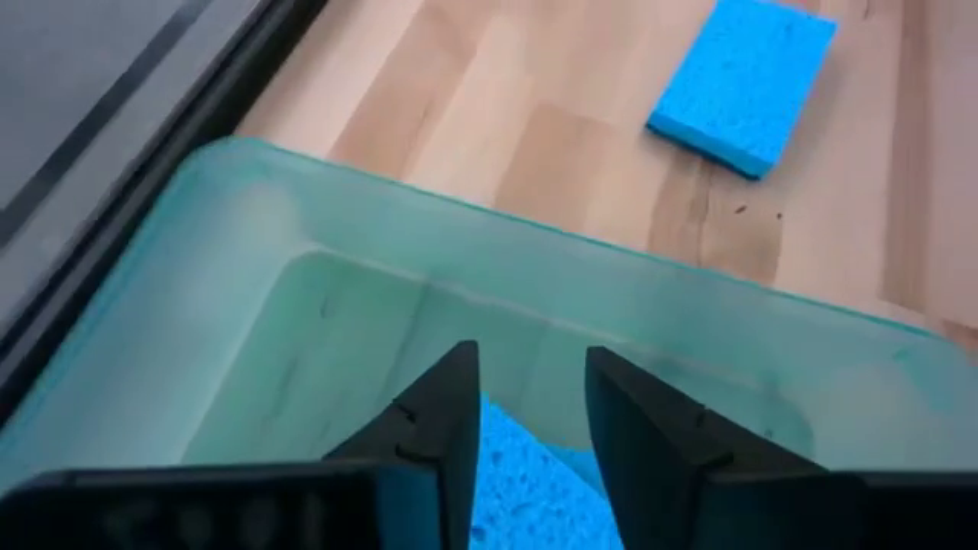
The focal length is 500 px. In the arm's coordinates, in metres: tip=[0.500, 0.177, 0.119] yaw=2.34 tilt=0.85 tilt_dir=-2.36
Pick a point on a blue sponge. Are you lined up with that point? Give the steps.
Blue sponge: pixel (526, 477)
Going straight down, the gripper lands at: (525, 440)
Offset right in the picture: about 0.000 m
Offset up in the picture: about -0.013 m
Picture right, in the arm's axes = (cos(yaw), sin(yaw)) = (cos(2.34), sin(2.34)) = (-0.696, 0.718)
Picture up, in the arm's axes = (-sin(yaw), cos(yaw)) = (-0.718, -0.696)
Move = offset right * picture right + offset up * picture up = 0.000 * (-0.696, 0.718) + (-0.013) * (-0.718, -0.696) = (0.009, 0.009) m
New position = tip + move = (0.500, 0.177) + (0.009, 0.009) = (0.509, 0.186) m
Distance to move = sqrt(0.009^2 + 0.009^2) = 0.013 m
Lined up (within 0.02 m)? 0.013 < 0.02, so yes
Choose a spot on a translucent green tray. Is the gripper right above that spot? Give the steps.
Translucent green tray: pixel (382, 306)
Going straight down, the gripper lands at: (525, 440)
Offset right in the picture: about -0.060 m
Offset up in the picture: about 0.055 m
Picture right, in the arm's axes = (cos(yaw), sin(yaw)) = (cos(2.34), sin(2.34)) = (-0.696, 0.718)
Picture up, in the arm's axes = (-sin(yaw), cos(yaw)) = (-0.718, -0.696)
Move = offset right * picture right + offset up * picture up = -0.060 * (-0.696, 0.718) + 0.055 * (-0.718, -0.696) = (0.002, -0.081) m
New position = tip + move = (0.500, 0.177) + (0.002, -0.081) = (0.502, 0.096) m
Distance to move = sqrt(0.002^2 + (-0.081)^2) = 0.081 m
Lined up (within 0.02 m)? 0.081 >= 0.02, so no
